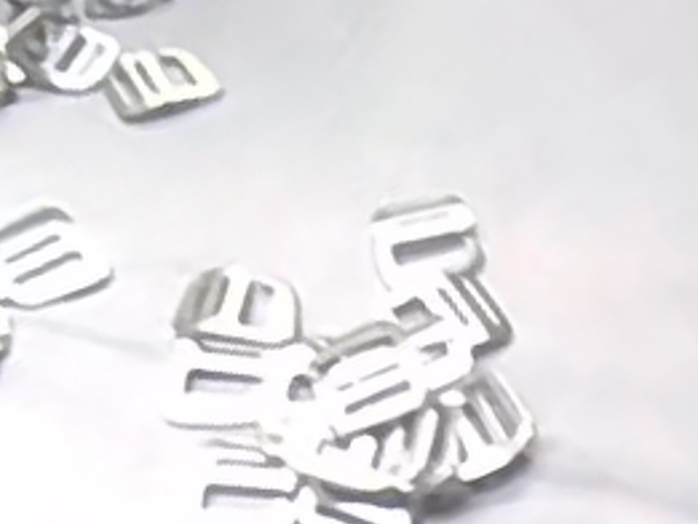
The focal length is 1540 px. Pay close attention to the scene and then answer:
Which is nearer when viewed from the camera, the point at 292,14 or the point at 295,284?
the point at 295,284

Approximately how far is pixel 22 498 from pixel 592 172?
0.263 meters

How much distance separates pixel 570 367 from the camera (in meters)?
0.561

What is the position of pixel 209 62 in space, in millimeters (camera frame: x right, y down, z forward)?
(-64, -91, 707)

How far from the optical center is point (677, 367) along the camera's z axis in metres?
0.563

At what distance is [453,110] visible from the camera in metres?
0.663

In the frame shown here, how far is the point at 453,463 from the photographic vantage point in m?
0.527

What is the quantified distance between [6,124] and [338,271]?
182 mm

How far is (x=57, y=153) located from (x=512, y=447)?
25.7cm

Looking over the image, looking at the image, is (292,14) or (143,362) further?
(292,14)

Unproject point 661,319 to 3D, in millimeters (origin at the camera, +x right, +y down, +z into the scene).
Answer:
(119, 22, 581)

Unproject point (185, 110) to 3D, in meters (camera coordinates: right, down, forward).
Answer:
(-0.072, -0.067, 0.688)

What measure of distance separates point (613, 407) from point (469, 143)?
149 mm

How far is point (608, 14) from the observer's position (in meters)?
0.707

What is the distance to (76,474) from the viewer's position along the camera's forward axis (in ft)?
1.803

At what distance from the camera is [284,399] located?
0.555 metres

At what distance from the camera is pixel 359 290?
595 mm

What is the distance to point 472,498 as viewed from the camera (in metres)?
0.526

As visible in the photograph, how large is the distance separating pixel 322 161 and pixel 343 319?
0.306 feet

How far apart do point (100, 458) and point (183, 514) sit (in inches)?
1.63
